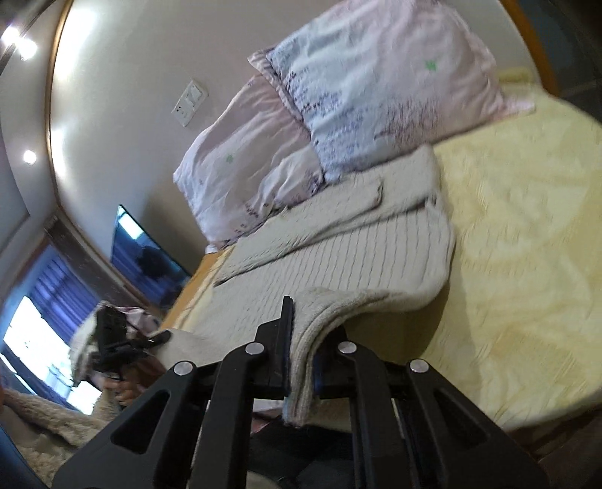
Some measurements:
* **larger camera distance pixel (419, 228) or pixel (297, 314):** pixel (419, 228)
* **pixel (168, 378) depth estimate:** 59 mm
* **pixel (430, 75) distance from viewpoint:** 253 mm
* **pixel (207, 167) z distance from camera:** 573 mm
